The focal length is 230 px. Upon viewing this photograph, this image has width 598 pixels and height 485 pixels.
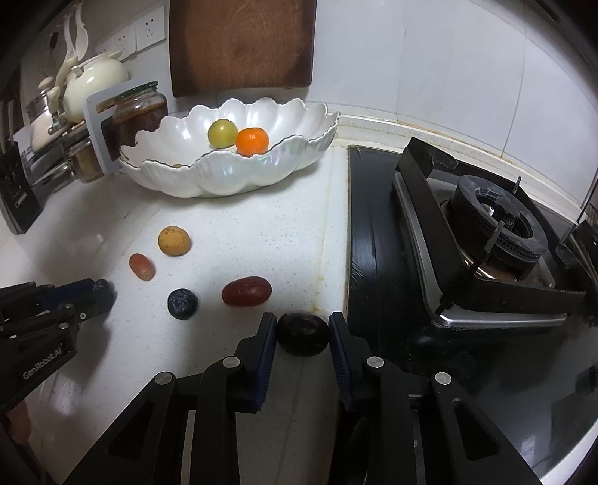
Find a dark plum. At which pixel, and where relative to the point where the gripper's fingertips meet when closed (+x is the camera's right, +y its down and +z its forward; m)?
(302, 334), offset (-0.001, 0.001, -0.021)

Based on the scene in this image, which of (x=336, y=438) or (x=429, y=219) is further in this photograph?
(x=429, y=219)

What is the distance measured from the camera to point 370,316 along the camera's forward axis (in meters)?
0.138

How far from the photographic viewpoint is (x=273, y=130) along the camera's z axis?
1.110ft

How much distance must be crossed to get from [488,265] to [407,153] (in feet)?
0.477

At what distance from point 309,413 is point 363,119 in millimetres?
410

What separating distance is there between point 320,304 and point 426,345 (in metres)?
0.076

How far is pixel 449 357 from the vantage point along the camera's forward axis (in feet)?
0.377

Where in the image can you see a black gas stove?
[486,238]

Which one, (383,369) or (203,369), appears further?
(203,369)

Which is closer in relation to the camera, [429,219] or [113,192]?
[429,219]

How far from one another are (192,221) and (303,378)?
175 millimetres

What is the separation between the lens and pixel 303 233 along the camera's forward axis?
19.6cm

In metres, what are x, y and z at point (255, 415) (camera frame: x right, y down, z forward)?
(-0.025, 0.085, 0.100)

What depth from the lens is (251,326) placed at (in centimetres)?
13.8

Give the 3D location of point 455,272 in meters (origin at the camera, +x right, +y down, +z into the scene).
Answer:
(0.089, 0.009, 0.112)

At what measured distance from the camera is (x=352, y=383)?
0.068m

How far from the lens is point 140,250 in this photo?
17.9cm

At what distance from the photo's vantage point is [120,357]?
0.365ft
